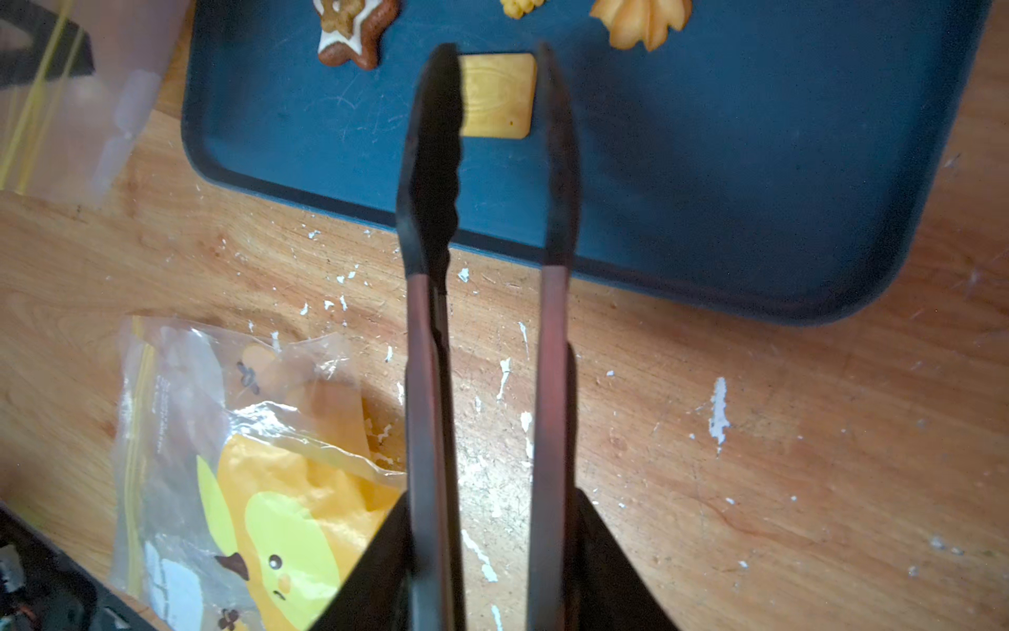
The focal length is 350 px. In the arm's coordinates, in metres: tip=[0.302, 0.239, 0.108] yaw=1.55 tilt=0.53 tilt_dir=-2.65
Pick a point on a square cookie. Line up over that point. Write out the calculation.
Square cookie: at (496, 95)
Going straight down, the gripper lands at: (495, 509)
Error right in the image: about -0.024 m
Error up in the image: about 0.150 m
Image right, in the arm's axes = (cos(yaw), sin(yaw)) = (cos(1.55), sin(1.55)) = (0.021, 1.000)
Image up, in the arm's axes = (-sin(yaw), cos(yaw)) = (-1.000, 0.021)
Move = error right * image right + error up * image up = -0.024 * (0.021, 1.000) + 0.150 * (-1.000, 0.021) = (-0.151, -0.021) m
New position = tip + move = (0.302, 0.239) + (-0.151, -0.021) = (0.151, 0.218) m
Length of the move = sqrt((-0.151)^2 + (-0.021)^2) = 0.152 m
Lined up already (within 0.02 m)? 0.152 >= 0.02, so no
